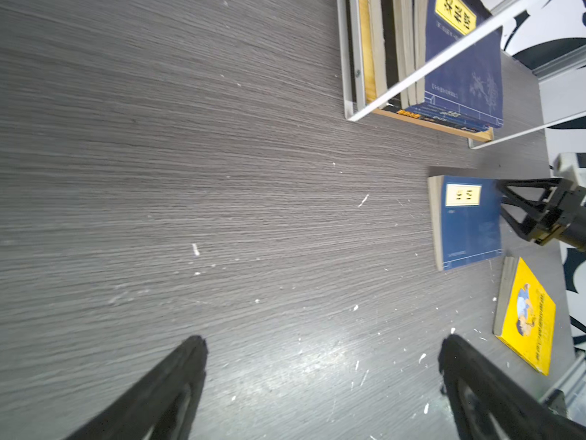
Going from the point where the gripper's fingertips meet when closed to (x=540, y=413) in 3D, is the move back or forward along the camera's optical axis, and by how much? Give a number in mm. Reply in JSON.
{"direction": "back", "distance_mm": 41}

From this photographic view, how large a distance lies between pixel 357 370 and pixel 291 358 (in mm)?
85

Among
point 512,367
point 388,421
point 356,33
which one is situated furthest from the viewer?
point 512,367

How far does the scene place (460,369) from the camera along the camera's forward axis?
7.8cm

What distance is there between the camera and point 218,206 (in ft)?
0.724

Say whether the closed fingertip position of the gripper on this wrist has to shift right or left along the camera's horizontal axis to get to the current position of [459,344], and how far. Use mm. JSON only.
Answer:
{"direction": "right", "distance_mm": 47}

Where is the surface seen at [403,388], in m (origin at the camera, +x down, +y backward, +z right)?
(0.195, -0.297, 0.138)

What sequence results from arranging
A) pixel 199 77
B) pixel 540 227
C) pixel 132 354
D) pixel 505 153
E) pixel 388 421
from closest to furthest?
pixel 132 354 < pixel 199 77 < pixel 388 421 < pixel 540 227 < pixel 505 153

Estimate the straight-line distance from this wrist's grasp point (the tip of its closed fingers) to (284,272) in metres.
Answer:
0.147

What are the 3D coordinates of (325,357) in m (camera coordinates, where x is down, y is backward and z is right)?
(0.131, -0.255, 0.035)

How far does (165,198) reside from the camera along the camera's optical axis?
0.672 feet

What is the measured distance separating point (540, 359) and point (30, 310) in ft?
2.399

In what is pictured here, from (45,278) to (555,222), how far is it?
55.5 cm

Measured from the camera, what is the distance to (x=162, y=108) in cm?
20.7

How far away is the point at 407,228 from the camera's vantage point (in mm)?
320

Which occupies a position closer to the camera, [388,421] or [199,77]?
[199,77]

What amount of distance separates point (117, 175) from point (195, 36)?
12.9 cm

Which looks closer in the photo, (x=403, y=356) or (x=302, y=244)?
(x=302, y=244)

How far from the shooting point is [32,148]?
0.577 ft

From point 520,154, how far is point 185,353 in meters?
0.722

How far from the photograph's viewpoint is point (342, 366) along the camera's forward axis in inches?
10.36

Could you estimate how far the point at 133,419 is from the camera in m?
0.068

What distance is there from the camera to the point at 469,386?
0.240ft

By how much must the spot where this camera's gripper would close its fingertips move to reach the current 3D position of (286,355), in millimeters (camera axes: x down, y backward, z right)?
(71, -142, -15)

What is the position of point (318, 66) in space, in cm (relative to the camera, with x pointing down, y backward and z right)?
(-16.4, -27.5, 3.1)

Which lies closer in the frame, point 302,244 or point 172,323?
point 172,323
